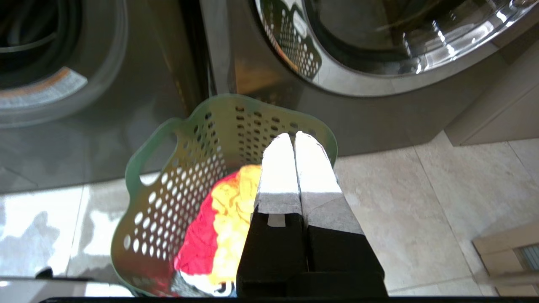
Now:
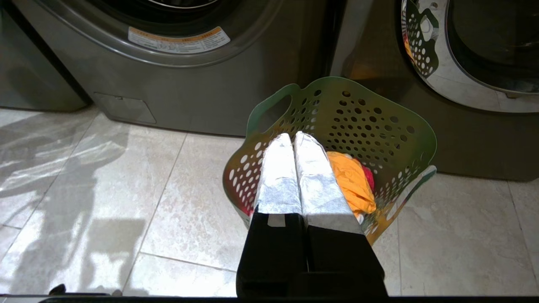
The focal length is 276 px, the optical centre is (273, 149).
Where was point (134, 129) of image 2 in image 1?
[11, 199]
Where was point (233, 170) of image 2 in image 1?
[128, 235]
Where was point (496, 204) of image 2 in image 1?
[409, 170]
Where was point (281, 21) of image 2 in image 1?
[138, 50]
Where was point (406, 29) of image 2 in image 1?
[274, 37]
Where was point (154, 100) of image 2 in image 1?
[21, 164]
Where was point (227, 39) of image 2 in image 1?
[83, 79]
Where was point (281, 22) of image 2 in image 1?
[138, 51]
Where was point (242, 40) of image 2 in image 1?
[102, 75]
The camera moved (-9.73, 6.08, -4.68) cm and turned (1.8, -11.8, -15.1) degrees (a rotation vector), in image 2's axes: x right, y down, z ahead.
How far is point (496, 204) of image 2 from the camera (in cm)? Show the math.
Match in image 1: (409, 170)
Lens distortion: small
With the camera's turn undone = (409, 170) rotated by (-1.8, 11.8, 15.1) degrees = (476, 230)
Disparity in y = 230 − 204 = 26 px
Pixels from centre = 230 − 149 = 81 px
Depth = (focal length × move down − pixels from centre × move ahead) / disparity = (276 × 6.08 − 81 × (-4.68)) / 26 = (1678.08 − (-379.08)) / 26 = 2057.16 / 26 = 79.1 cm
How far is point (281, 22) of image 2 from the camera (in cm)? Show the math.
Match in image 1: (138, 51)
Lens distortion: small
With the camera's turn undone = (138, 51) rotated by (-1.8, 11.8, 15.1) degrees = (229, 44)
Disparity in x = 229 − 281 = -52 px
Pixels from centre = 229 − 273 = -44 px
Depth = (focal length × move right − pixels from centre × move ahead) / disparity = (276 × (-9.73) − (-44) × (-4.68)) / (-52) = (-2685.48 − 205.92) / (-52) = -2891.4 / (-52) = 55.6 cm
